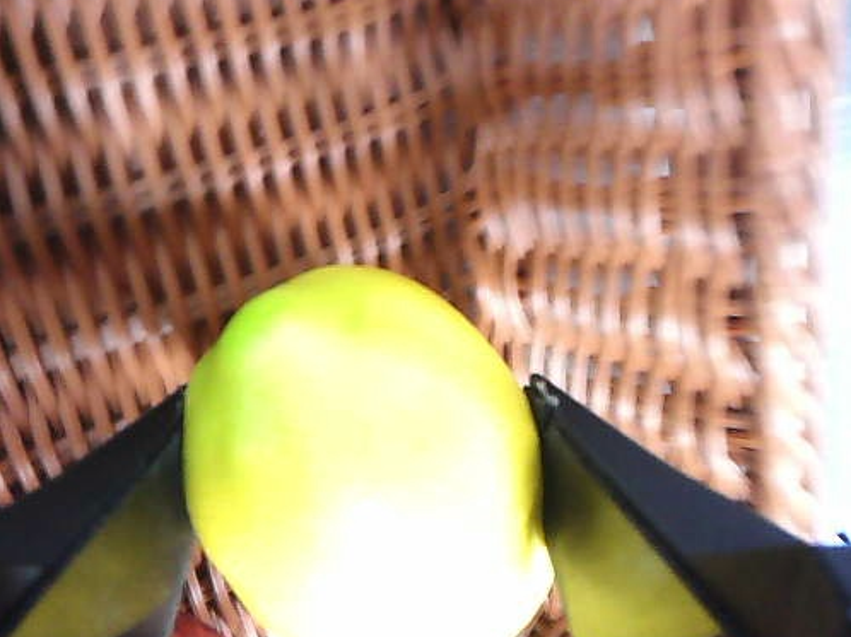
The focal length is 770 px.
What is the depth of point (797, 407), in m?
0.132
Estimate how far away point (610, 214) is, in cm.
13.7
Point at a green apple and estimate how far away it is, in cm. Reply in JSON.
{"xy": [363, 446], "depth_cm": 10.5}
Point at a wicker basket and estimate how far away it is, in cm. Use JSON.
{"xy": [188, 70], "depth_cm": 13.3}
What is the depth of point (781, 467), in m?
0.135
